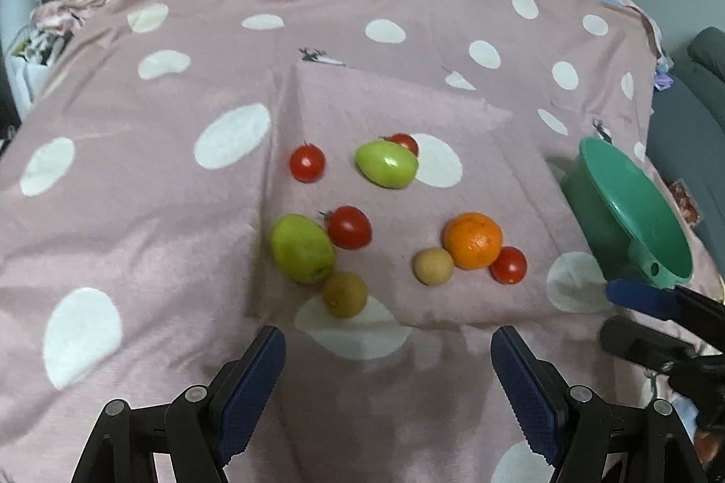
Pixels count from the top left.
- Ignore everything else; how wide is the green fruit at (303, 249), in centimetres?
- 4.3 centimeters.
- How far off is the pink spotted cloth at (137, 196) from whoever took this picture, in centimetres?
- 17.2 centimeters.
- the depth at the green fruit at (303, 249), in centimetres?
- 17.1 centimeters.
